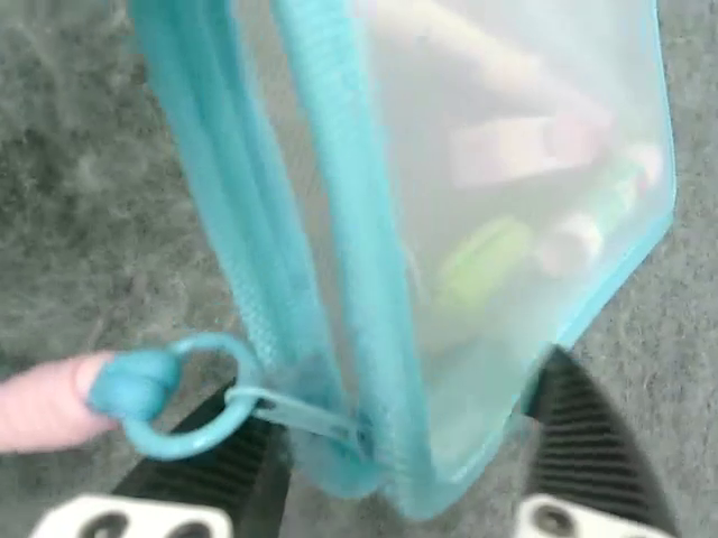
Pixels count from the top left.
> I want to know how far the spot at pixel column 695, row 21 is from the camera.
25 centimetres
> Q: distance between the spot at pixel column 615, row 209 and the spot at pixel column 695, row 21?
12 centimetres
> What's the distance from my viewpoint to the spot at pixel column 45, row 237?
14 centimetres
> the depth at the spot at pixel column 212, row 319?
16 centimetres
